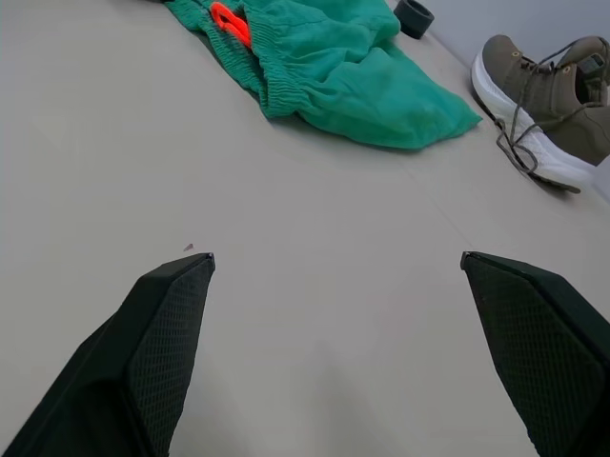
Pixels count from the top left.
**Question:** Give the depth of pixel 559,325 relative to the camera. (in meters)
**Answer:** 0.065 meters

**Question:** which is deeper pixel 503,107 or pixel 179,295
**Answer:** Pixel 503,107

**Question:** Depth estimate for pixel 297,414, please. (in meters)
**Answer:** 0.165 meters

**Question:** the depth at pixel 153,440 (meters)?
**Answer:** 0.064 meters

